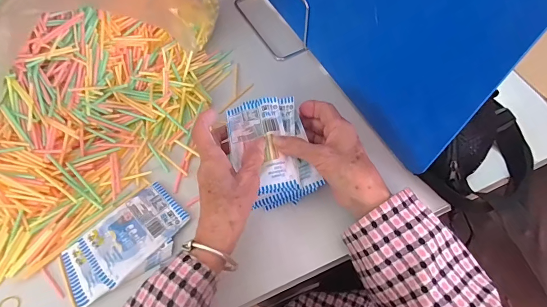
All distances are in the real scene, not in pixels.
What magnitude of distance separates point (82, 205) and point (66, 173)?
1.74 inches

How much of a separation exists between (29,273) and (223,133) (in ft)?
0.853

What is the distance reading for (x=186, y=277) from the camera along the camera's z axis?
0.285 m

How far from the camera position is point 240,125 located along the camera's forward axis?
0.391 m

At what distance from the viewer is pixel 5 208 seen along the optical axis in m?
0.389

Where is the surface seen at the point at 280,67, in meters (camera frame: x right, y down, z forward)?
(0.009, -0.122, 0.490)

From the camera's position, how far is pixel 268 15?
0.529 m

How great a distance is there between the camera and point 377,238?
321 millimetres

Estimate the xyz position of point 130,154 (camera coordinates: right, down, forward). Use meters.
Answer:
(-0.179, 0.001, 0.431)

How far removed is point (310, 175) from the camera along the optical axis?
374 mm

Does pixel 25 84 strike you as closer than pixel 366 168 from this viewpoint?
No

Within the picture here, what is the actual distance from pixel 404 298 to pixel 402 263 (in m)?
0.032

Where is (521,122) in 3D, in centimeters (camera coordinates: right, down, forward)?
(34.7, -4.3, 48.1)

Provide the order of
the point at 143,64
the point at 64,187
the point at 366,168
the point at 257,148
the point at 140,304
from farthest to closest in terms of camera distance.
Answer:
1. the point at 143,64
2. the point at 64,187
3. the point at 257,148
4. the point at 366,168
5. the point at 140,304

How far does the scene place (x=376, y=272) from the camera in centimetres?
32.5

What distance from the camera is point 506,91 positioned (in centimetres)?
48.3

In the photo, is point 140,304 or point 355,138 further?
point 355,138

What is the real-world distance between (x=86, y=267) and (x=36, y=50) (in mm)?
277

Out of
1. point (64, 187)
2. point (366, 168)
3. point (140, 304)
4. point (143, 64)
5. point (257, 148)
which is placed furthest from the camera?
point (143, 64)

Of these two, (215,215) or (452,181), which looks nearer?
(215,215)

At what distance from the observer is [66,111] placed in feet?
1.394

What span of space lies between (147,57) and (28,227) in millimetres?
252

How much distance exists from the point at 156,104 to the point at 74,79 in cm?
10.7
